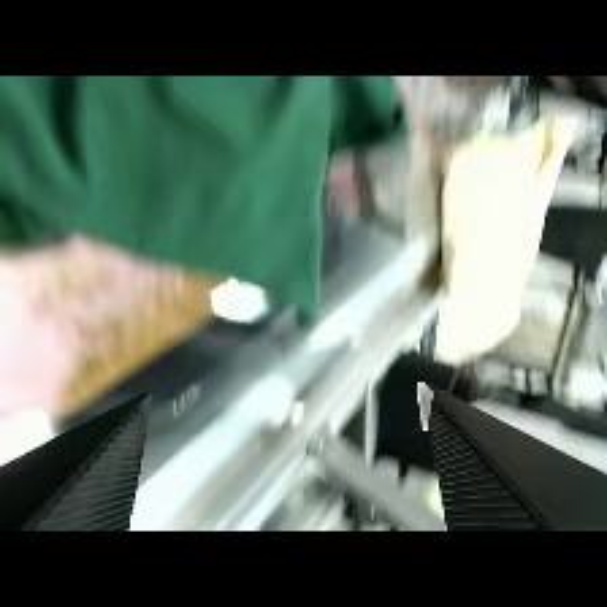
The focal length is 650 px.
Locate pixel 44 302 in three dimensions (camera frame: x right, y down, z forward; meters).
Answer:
(-0.123, -0.006, 0.337)

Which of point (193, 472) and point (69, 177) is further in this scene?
point (193, 472)

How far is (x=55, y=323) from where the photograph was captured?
34.8cm

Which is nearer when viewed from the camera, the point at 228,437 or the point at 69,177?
the point at 69,177

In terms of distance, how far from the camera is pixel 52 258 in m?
0.333

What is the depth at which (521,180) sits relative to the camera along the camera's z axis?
2.693ft

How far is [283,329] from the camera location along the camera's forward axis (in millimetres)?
553

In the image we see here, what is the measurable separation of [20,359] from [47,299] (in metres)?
0.033

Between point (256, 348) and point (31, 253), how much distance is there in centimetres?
23.6

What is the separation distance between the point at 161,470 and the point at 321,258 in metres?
0.254

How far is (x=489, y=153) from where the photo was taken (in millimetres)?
775

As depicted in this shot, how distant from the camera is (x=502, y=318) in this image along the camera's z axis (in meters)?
0.942

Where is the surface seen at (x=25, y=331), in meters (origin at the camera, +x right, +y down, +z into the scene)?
(-0.131, 0.010, 0.333)

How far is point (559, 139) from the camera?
81.2 cm

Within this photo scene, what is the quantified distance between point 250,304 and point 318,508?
9.42 inches

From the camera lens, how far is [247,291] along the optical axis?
1.639 feet

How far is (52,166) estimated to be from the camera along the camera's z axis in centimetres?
31.4

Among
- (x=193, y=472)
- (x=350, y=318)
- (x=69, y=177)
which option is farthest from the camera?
(x=350, y=318)

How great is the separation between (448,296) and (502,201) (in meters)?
0.138

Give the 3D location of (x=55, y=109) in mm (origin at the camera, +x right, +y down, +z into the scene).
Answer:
(-108, -97, 311)

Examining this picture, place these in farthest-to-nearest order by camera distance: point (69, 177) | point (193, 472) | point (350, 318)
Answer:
point (350, 318)
point (193, 472)
point (69, 177)

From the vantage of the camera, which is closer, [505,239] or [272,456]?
[272,456]

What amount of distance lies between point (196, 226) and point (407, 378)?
355 mm
